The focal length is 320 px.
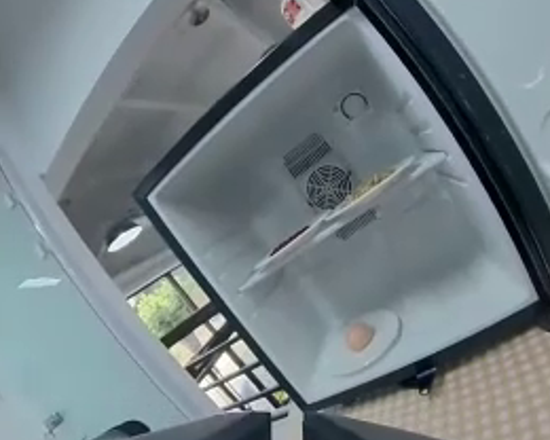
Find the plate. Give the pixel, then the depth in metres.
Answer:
(358,339), 0.501 metres

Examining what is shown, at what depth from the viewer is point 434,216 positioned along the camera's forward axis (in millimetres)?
547

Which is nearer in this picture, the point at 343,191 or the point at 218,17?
the point at 343,191

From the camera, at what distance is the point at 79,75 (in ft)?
4.86

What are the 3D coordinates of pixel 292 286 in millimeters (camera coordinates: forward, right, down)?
(639, 37, 136)

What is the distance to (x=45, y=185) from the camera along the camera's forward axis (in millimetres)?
1778

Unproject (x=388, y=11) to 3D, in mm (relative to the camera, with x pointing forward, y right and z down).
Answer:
(286, 109, -211)

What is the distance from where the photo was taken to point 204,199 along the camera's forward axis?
56.9cm

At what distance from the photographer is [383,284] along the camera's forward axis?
23.91 inches

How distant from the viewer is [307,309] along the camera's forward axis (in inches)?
24.60

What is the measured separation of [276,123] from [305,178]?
0.402 feet

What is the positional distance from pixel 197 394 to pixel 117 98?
1696 millimetres

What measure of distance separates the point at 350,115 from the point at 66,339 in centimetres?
173.7

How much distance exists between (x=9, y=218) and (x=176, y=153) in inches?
70.17

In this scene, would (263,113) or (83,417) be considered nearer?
(263,113)

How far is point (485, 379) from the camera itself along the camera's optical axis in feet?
1.12

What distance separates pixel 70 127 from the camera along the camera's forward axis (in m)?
1.59
